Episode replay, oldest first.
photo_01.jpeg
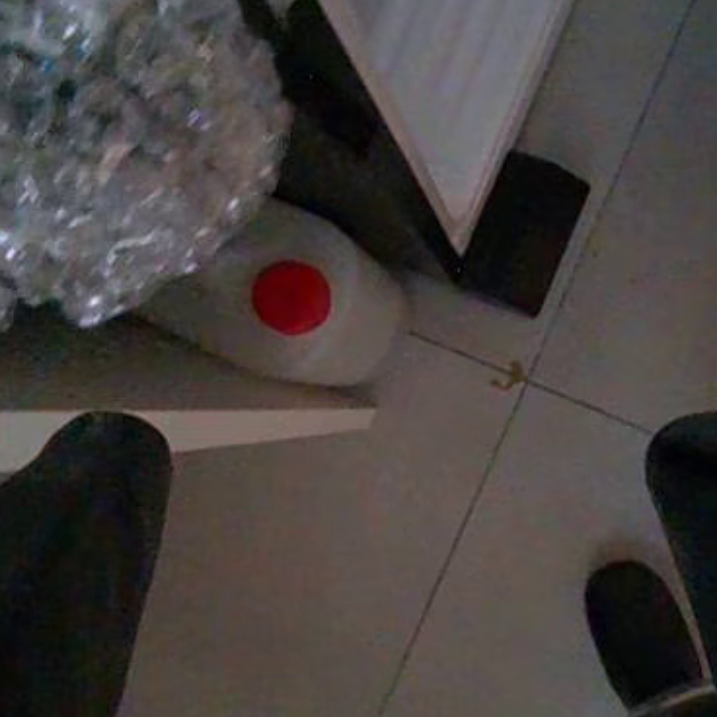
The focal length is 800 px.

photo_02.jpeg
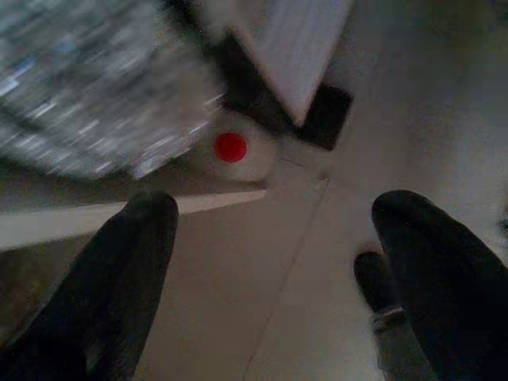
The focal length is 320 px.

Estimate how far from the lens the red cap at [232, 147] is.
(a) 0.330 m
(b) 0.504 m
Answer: b
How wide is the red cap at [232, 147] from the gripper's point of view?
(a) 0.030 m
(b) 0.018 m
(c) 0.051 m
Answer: c
